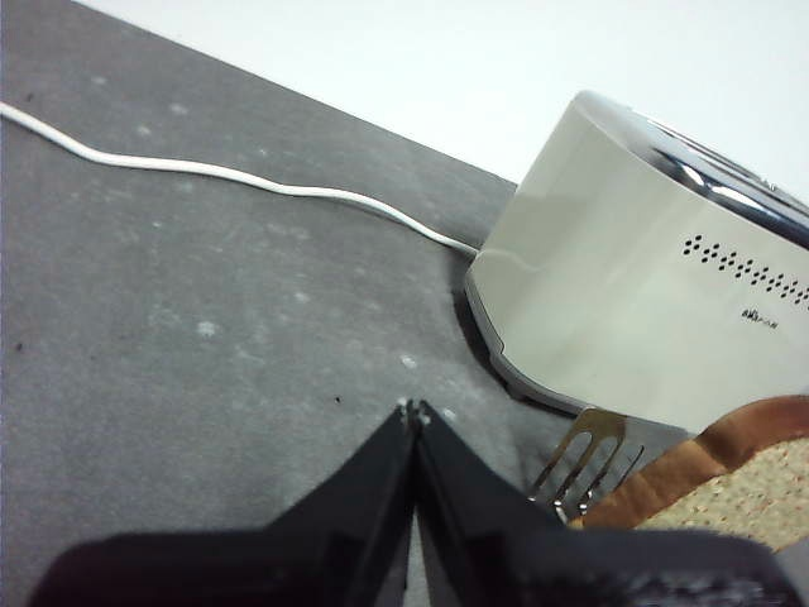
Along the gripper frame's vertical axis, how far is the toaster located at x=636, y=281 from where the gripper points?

Shift 32 millimetres down.

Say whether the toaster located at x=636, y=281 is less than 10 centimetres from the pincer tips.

no

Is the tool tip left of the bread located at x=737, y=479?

yes

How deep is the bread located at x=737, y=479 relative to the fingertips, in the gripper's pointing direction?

The bread located at x=737, y=479 is 74 millimetres ahead.

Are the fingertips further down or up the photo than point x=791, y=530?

The fingertips are further up in the photo.

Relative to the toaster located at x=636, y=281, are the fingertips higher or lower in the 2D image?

The fingertips are lower in the 2D image.

